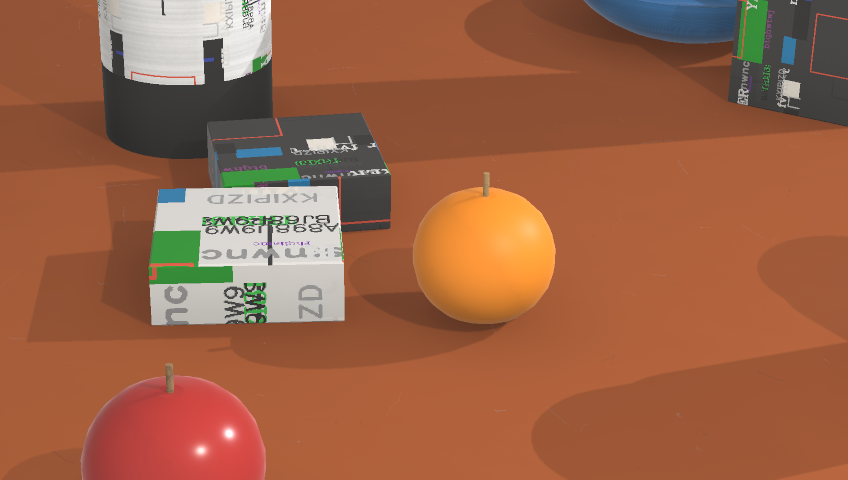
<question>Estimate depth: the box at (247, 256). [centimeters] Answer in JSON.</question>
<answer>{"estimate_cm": 76.6}</answer>
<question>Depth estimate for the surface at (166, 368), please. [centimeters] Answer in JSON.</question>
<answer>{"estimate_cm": 60.4}</answer>
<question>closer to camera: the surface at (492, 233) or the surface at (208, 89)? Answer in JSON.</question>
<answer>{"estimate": "surface at (492, 233)"}</answer>
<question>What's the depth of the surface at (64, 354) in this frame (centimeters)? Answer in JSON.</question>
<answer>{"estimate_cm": 74.7}</answer>
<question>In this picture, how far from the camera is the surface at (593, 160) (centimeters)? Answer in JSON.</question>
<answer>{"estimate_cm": 93.7}</answer>
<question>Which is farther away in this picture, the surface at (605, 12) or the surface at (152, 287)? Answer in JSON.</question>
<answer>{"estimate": "surface at (605, 12)"}</answer>
